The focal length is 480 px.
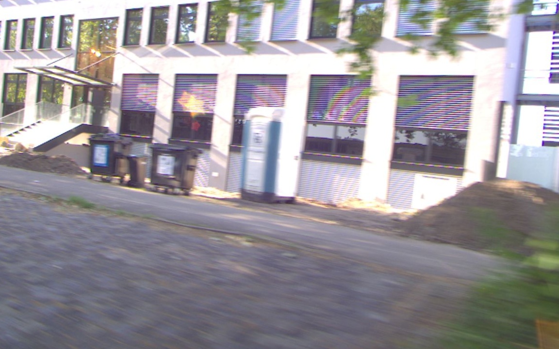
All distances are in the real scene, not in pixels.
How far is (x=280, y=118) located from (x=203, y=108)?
14541 millimetres

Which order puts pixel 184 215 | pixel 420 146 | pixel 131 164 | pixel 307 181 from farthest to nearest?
pixel 307 181 → pixel 420 146 → pixel 131 164 → pixel 184 215

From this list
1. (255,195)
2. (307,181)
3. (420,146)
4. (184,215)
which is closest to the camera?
(184,215)

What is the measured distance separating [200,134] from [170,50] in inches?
172

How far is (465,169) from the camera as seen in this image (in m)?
16.4

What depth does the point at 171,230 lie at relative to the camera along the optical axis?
7.67 metres

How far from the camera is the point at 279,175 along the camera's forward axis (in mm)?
11768

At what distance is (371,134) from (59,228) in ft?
42.8

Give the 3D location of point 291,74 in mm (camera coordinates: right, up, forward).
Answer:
(467, 3952, 19713)

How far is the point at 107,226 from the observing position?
7540 millimetres

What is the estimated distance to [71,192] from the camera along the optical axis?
402 inches

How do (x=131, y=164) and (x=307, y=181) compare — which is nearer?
(x=131, y=164)

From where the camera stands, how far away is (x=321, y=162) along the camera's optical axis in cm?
1905

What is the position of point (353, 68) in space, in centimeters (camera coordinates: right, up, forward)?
(126, 176, 824)

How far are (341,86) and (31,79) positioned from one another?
782 inches

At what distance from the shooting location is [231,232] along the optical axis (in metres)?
7.43

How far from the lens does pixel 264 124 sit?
11734 mm

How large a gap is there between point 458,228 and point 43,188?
8.58m

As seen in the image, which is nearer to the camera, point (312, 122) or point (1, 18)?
point (312, 122)

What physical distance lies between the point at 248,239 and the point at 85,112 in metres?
22.1

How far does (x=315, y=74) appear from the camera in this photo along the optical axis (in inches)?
756

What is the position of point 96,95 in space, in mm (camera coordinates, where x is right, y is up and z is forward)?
(-9414, 3919, 24289)

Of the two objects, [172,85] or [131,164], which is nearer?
[131,164]
